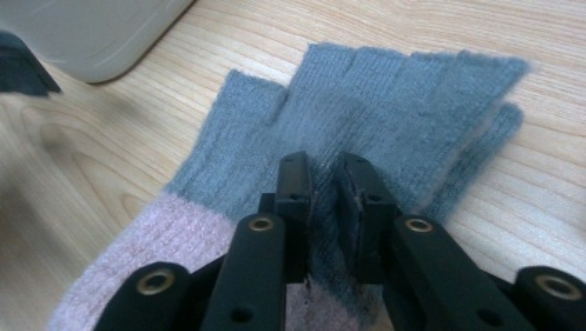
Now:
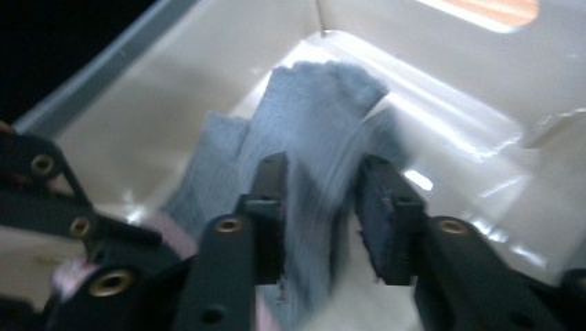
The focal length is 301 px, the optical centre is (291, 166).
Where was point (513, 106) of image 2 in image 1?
out of view
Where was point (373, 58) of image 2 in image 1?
out of view
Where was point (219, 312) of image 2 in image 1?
on the gripper
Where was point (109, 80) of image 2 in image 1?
out of view
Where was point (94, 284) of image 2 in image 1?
on the gripper
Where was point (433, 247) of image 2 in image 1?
on the gripper
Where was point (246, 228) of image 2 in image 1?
on the gripper
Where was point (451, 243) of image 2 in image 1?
on the gripper
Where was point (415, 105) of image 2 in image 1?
out of view
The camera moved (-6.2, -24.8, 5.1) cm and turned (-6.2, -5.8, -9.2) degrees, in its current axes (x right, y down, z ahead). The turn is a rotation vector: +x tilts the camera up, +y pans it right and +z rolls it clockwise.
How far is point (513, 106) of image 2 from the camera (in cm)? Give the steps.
Match in image 1: out of view, so can't triangulate
Depth ≈ 16.1 cm
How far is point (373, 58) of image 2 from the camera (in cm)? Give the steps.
Match in image 1: out of view, so can't triangulate
Depth ≈ 20.4 cm
